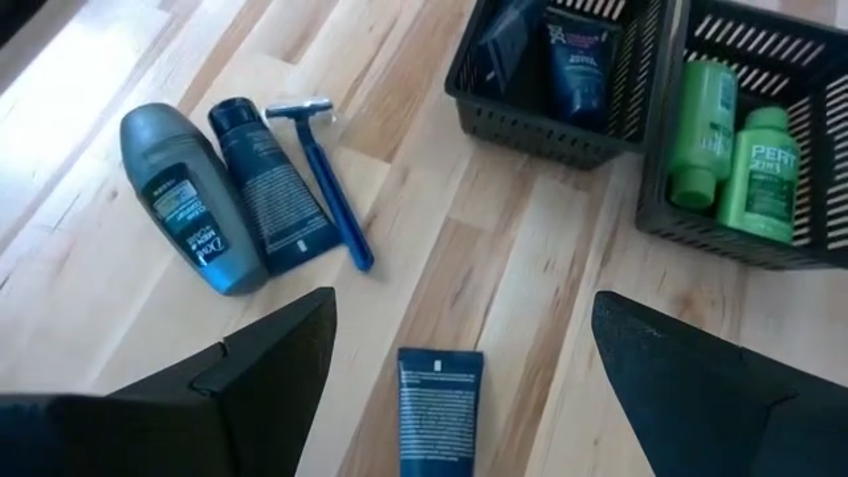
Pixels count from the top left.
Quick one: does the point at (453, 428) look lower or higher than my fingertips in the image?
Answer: Lower
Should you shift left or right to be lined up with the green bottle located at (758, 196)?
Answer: Right
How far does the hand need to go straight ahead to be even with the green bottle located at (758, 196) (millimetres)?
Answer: 143 mm
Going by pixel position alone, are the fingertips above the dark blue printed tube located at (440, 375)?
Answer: Yes
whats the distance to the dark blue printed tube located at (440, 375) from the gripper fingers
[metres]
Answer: 0.123 m
